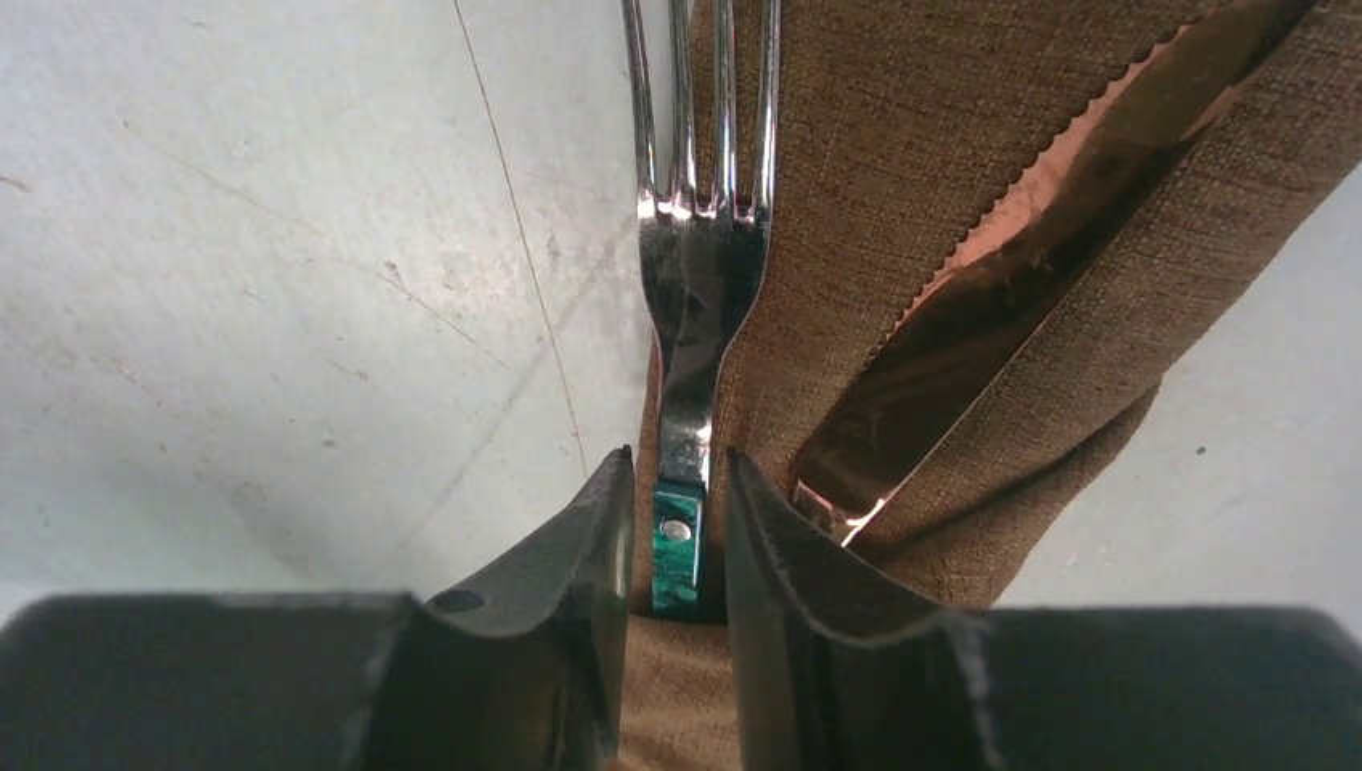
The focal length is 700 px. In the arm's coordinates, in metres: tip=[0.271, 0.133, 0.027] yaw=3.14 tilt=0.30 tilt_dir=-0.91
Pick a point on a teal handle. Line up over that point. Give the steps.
Teal handle: pixel (678, 498)
Spot straight below the gripper: (679, 464)
Offset right in the picture ≈ 0.000 m
Offset up in the picture ≈ -0.007 m
Picture right, in the arm's axes = (cos(yaw), sin(yaw)) = (cos(3.14), sin(3.14)) = (-1.000, 0.002)
Picture up, in the arm's axes = (-sin(yaw), cos(yaw)) = (-0.002, -1.000)
Move = offset right × picture right + offset up × picture up = 0.000 × (-1.000, 0.002) + (-0.007) × (-0.002, -1.000) = (0.000, 0.007) m
New position = tip + move = (0.271, 0.133) + (0.000, 0.007) = (0.271, 0.140) m
Length of the move = √(0.000² + 0.007²) = 0.007 m
Lined up already (within 0.02 m)? 0.007 < 0.02, so yes
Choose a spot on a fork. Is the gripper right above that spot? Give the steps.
Fork: pixel (702, 233)
Spot straight below the gripper: (679, 464)
Offset right in the picture ≈ 0.003 m
Offset up in the picture ≈ 0.051 m
Picture right, in the arm's axes = (cos(yaw), sin(yaw)) = (cos(3.14), sin(3.14)) = (-1.000, 0.002)
Picture up, in the arm's axes = (-sin(yaw), cos(yaw)) = (-0.002, -1.000)
Move = offset right × picture right + offset up × picture up = 0.003 × (-1.000, 0.002) + 0.051 × (-0.002, -1.000) = (-0.003, -0.051) m
New position = tip + move = (0.271, 0.133) + (-0.003, -0.051) = (0.268, 0.082) m
Length of the move = √((-0.003)² + (-0.051)²) = 0.051 m
Lined up (within 0.02 m)? 0.051 ≥ 0.02, so no
